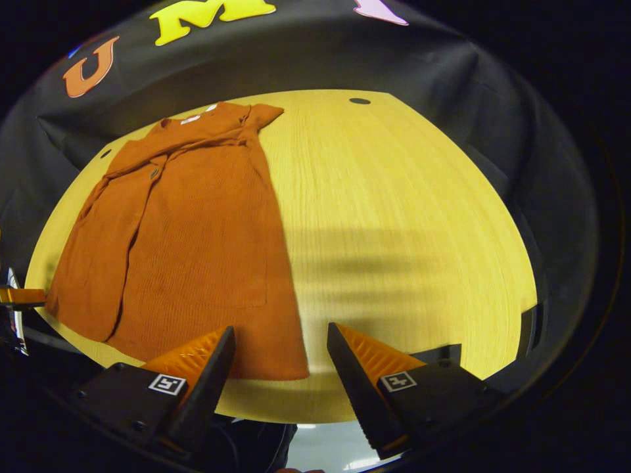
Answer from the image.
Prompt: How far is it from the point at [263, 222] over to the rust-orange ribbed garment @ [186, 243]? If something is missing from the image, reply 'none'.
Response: ~0.089 metres.

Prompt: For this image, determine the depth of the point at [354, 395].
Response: ~0.078 metres.

